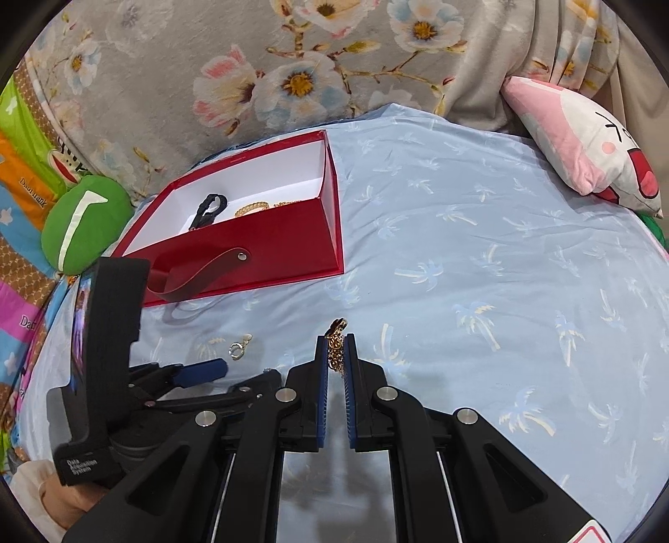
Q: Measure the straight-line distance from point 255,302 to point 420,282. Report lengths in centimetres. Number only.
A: 17.4
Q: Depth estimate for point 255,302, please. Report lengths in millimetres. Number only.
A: 272
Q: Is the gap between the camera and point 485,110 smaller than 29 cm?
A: No
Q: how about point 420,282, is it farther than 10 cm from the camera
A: Yes
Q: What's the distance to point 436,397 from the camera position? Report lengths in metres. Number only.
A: 0.169
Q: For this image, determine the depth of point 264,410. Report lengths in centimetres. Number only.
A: 6.6
